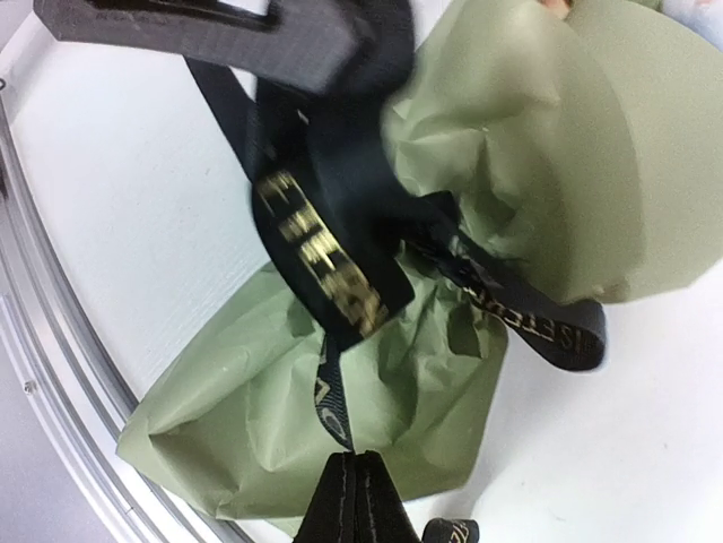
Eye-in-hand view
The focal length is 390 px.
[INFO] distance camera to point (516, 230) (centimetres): 13.1
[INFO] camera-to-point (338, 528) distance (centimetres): 6.1
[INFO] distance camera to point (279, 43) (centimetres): 6.3
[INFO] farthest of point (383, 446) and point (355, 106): point (383, 446)
